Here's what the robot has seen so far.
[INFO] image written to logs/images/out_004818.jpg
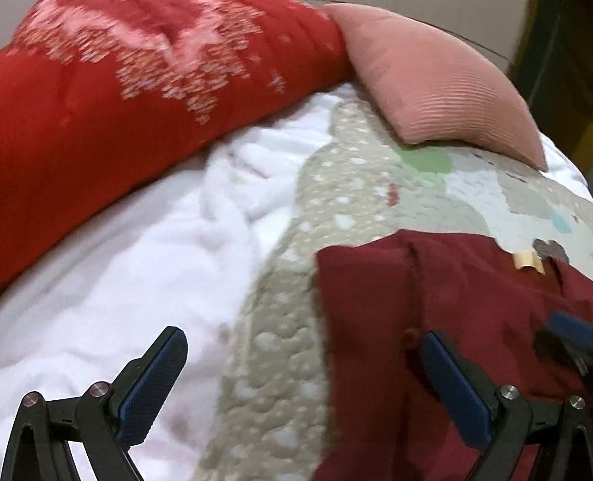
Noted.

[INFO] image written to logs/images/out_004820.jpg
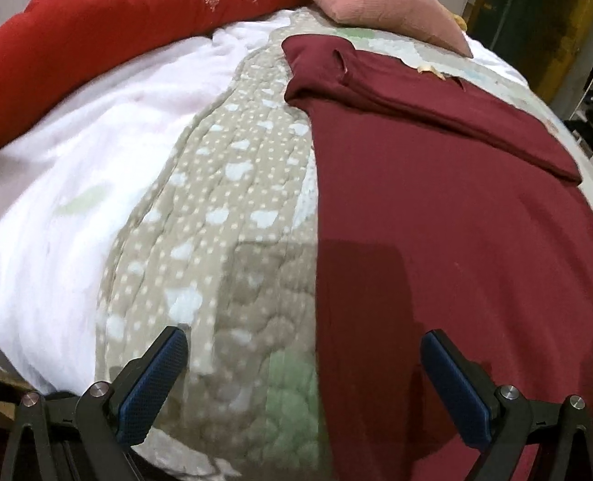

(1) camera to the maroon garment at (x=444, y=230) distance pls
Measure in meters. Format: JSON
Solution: {"answer_m": 0.158}
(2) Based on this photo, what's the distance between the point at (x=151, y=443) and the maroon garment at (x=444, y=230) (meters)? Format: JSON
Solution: {"answer_m": 0.195}
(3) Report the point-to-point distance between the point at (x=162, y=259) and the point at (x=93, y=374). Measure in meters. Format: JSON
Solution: {"answer_m": 0.069}
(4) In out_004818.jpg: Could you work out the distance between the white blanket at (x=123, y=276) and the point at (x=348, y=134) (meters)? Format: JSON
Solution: {"answer_m": 0.299}
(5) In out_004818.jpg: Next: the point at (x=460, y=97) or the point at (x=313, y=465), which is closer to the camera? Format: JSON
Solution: {"answer": "point at (x=313, y=465)"}
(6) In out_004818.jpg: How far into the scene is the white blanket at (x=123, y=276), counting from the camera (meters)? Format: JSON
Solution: {"answer_m": 0.181}
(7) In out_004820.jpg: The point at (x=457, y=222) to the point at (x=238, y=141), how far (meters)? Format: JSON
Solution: {"answer_m": 0.160}
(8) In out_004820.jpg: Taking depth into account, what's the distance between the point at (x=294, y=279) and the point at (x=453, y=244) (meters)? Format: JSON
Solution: {"answer_m": 0.098}
